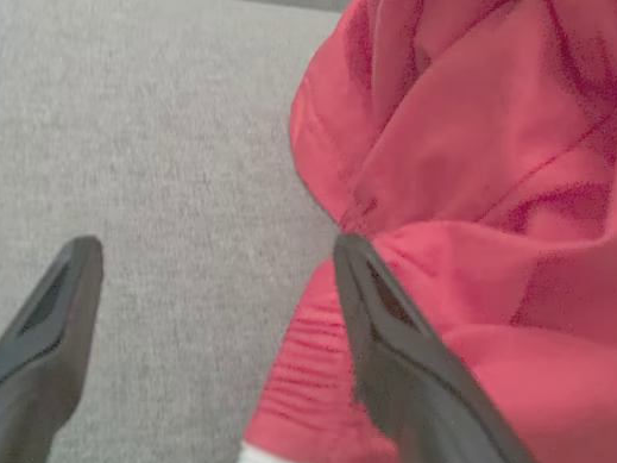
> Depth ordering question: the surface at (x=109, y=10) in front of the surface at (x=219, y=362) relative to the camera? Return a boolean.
False
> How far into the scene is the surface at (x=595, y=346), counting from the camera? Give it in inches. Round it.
5 inches
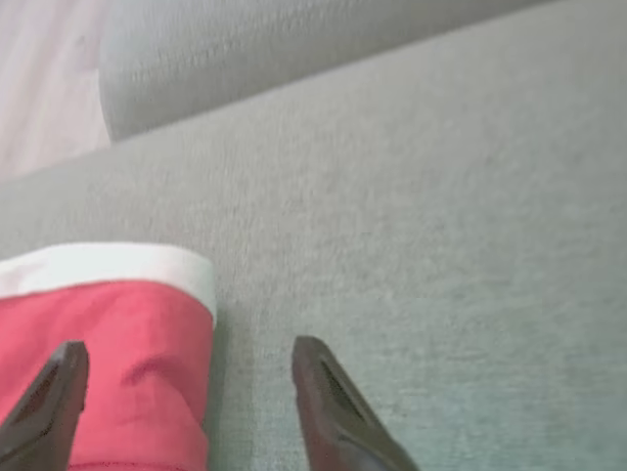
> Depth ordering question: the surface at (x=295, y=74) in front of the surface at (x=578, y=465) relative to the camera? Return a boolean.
False
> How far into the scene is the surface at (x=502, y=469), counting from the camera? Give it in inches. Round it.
5 inches
